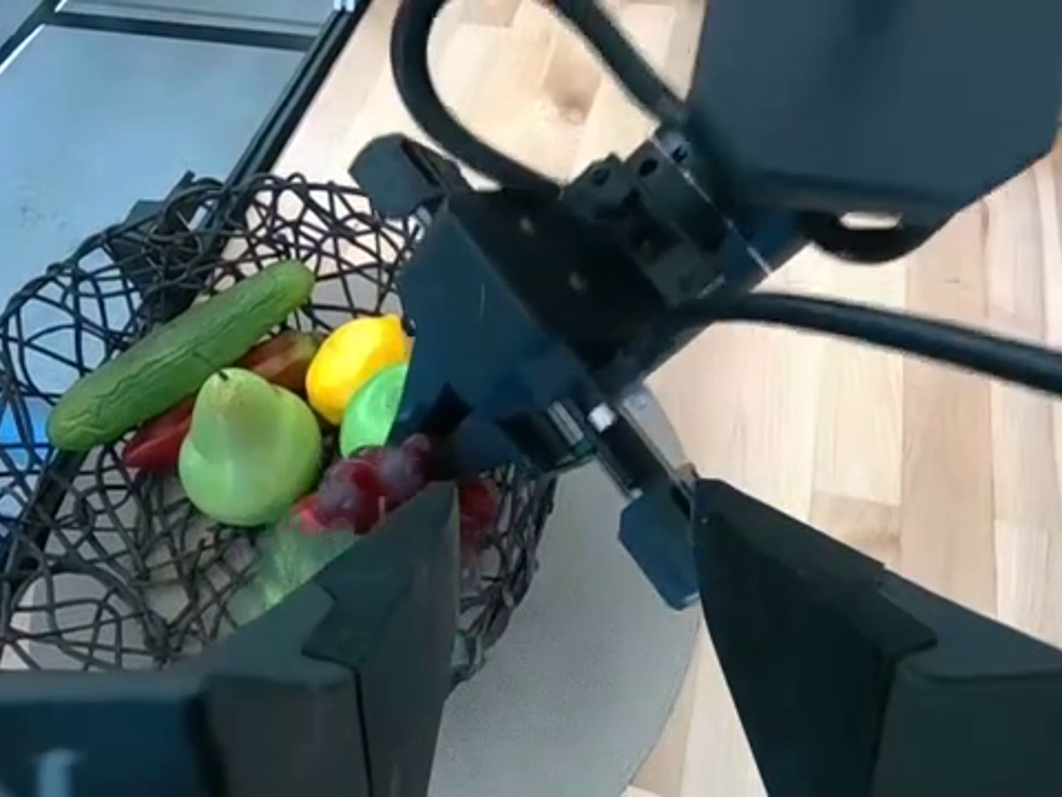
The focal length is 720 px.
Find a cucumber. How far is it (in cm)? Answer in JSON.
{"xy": [155, 373], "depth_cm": 39.0}
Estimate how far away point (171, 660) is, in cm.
36.4
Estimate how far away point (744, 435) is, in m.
0.417
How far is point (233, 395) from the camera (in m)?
0.343
